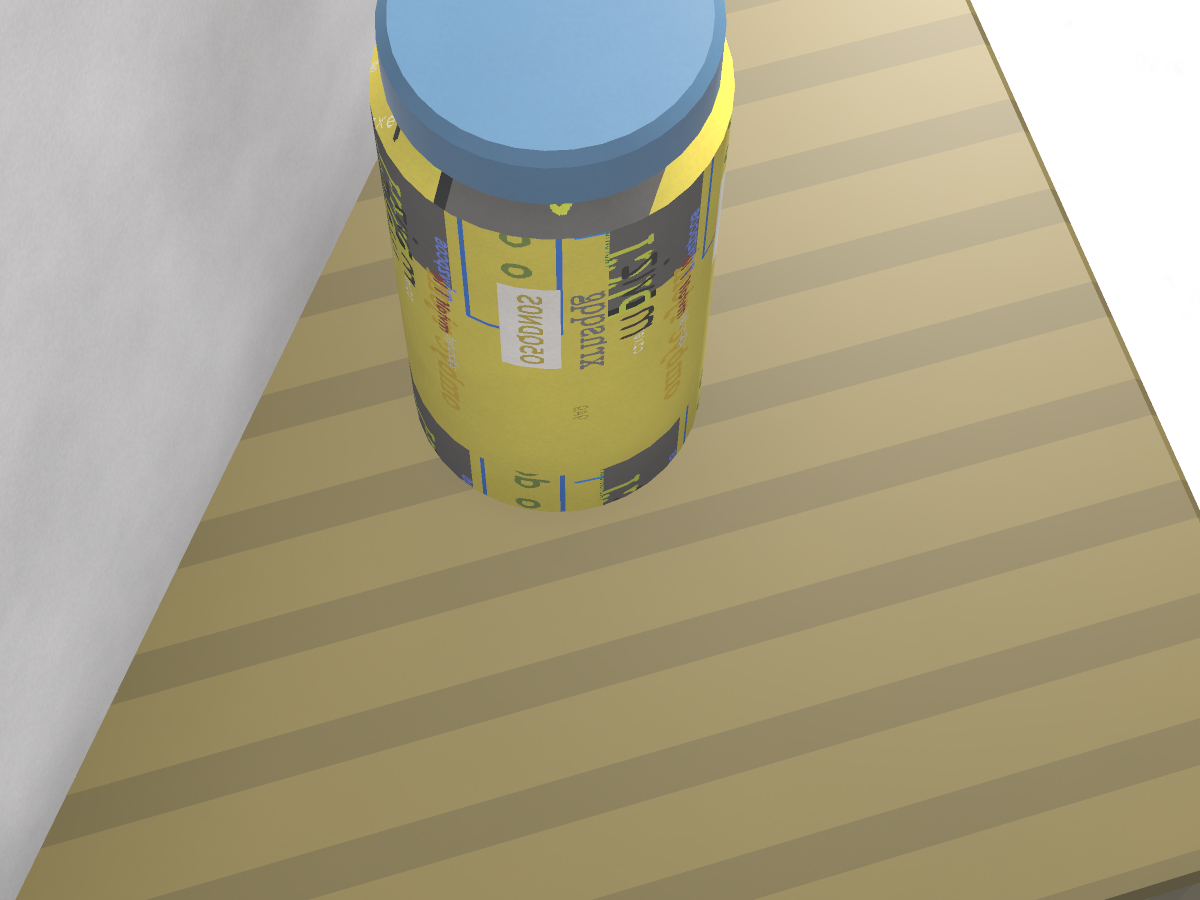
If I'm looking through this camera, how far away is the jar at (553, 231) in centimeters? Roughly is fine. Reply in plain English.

The distance from the camera to the jar at (553, 231) is 37 cm.

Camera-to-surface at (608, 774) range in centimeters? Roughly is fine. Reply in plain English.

In camera coordinates, the surface at (608, 774) has a depth of 45 cm.

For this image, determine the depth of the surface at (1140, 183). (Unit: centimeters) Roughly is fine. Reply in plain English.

The surface at (1140, 183) appears at a camera distance of 147 cm.

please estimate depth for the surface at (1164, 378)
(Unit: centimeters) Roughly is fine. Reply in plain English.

The surface at (1164, 378) appears at a camera distance of 141 cm.

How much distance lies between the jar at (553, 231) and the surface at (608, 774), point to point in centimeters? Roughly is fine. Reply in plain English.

The segment joining the jar at (553, 231) and the surface at (608, 774) has a length of 13 cm.

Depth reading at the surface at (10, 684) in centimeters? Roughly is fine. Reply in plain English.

The z-distance from the camera to the surface at (10, 684) is 40 cm.

